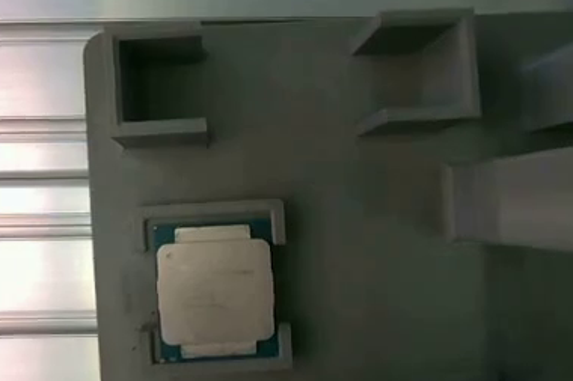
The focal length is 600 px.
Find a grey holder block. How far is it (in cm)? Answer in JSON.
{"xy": [421, 53], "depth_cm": 23.3}
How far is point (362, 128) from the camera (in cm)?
23.2
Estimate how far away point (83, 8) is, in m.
0.244
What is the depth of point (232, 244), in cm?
22.4
